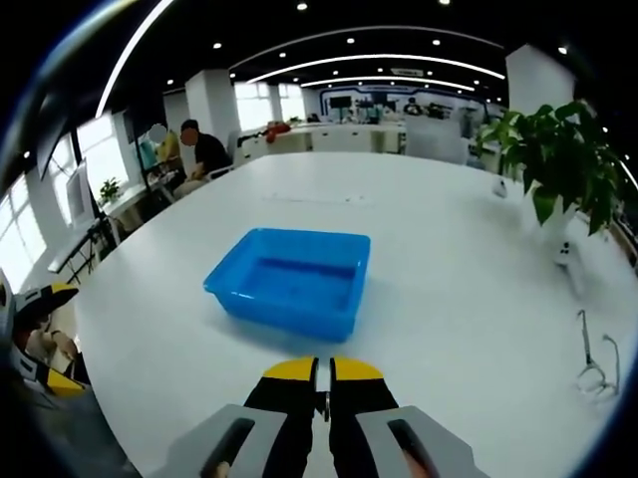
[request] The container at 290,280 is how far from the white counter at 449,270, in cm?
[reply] roughly 22.0 cm
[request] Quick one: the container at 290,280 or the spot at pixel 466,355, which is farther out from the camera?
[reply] the container at 290,280
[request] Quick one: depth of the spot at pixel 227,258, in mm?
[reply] roughly 245 mm
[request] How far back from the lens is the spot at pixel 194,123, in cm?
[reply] roughly 146.5 cm
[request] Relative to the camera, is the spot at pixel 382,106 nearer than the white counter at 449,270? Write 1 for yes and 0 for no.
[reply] 0
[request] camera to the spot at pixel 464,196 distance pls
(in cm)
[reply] roughly 45.0 cm
